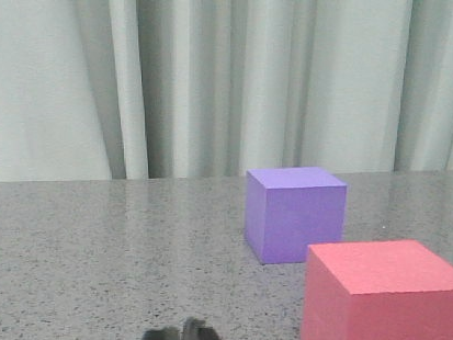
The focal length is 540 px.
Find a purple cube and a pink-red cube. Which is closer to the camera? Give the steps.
Purple cube: pixel (295, 211), depth ≈ 39.3 cm
Pink-red cube: pixel (387, 321), depth ≈ 23.8 cm
Depths: 23.8 < 39.3
Answer: pink-red cube
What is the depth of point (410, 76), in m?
0.663
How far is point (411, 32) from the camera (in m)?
0.640
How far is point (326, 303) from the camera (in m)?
0.262
